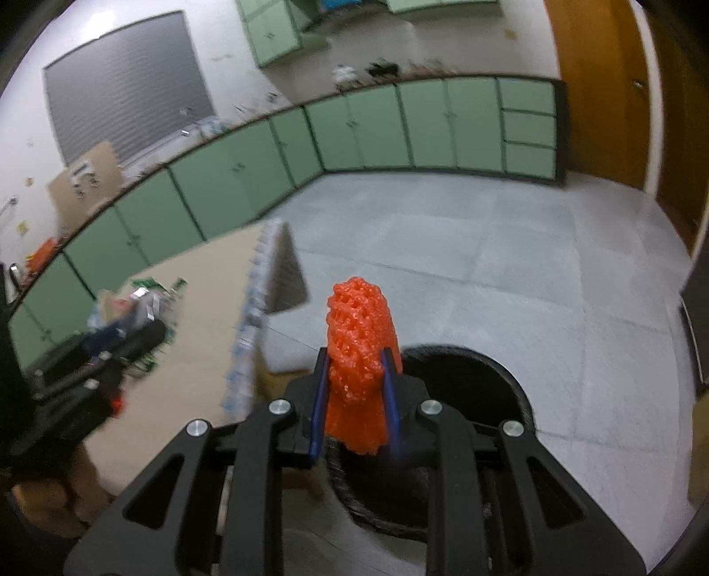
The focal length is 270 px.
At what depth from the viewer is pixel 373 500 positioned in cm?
33.0

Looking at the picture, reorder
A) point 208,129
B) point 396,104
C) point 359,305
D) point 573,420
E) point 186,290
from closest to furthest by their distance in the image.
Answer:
point 359,305
point 186,290
point 573,420
point 396,104
point 208,129

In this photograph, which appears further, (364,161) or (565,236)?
(364,161)

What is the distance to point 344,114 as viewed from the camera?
190.2cm

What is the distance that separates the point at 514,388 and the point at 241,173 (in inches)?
80.51

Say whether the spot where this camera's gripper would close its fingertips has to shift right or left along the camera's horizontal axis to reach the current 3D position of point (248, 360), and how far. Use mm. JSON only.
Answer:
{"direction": "left", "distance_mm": 123}

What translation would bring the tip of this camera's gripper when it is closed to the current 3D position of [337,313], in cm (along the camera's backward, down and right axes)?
(0.2, -2.6, -1.0)

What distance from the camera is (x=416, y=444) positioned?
2.64 inches

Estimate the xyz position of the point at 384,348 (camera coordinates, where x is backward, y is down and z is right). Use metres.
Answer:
(-0.109, 0.024, 0.011)

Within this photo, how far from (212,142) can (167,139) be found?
58.9 cm

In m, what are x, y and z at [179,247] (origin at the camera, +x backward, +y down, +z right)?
(-1.514, -0.286, -1.181)

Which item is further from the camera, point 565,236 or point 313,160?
point 313,160

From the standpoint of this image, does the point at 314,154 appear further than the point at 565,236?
Yes

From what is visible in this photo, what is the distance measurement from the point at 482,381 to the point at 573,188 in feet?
5.862

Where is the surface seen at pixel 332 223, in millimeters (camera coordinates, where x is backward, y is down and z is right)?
(-1619, -402, -150)

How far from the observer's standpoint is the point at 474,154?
5.258 feet

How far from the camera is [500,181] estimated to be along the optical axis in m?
1.583

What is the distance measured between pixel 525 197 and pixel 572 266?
67.8cm

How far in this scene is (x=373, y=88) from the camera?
1.620m

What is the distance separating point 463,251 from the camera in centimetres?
112.3

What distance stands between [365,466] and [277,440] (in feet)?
1.494

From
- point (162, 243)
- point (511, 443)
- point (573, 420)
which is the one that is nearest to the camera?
point (511, 443)

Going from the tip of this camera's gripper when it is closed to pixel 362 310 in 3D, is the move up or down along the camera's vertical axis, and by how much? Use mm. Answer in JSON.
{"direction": "up", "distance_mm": 27}

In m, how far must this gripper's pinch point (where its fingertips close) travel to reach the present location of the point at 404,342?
0.757

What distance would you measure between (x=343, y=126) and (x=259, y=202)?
953mm

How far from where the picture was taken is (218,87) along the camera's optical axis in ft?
5.675

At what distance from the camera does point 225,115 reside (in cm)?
190.6
